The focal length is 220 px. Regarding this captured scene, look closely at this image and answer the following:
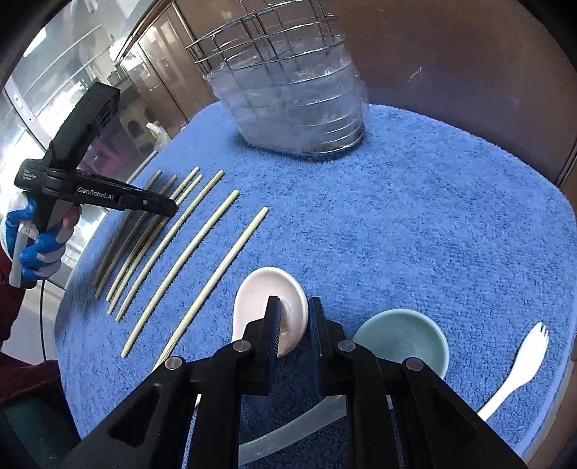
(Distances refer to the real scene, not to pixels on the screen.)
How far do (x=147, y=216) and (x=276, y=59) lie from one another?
0.22m

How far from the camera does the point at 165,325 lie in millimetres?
149

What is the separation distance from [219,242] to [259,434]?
0.470 ft

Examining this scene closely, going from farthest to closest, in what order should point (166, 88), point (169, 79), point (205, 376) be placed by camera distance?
point (166, 88)
point (169, 79)
point (205, 376)

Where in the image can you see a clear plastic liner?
(295, 108)

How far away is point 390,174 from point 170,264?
202 mm

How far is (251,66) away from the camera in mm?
123

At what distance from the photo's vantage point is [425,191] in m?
0.14

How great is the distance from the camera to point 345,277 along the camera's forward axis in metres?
0.13

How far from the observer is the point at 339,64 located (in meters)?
0.11

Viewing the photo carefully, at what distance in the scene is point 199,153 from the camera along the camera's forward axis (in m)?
0.26

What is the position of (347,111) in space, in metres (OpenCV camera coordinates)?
(0.041, -0.102, 0.144)

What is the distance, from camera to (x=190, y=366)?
6.4 centimetres

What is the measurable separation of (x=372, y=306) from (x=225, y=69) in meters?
0.21

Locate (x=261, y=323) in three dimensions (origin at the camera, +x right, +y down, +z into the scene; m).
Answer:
(-0.014, 0.033, 0.092)

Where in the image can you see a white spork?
(522,364)

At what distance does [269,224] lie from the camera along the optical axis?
0.17m

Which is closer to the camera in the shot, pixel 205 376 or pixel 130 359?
pixel 205 376

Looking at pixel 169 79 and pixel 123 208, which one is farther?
pixel 169 79

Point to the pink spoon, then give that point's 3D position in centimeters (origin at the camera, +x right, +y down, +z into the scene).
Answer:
(259, 292), at (-1.9, 2.6, 12.1)

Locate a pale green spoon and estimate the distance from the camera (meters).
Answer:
(403, 335), 0.089 meters
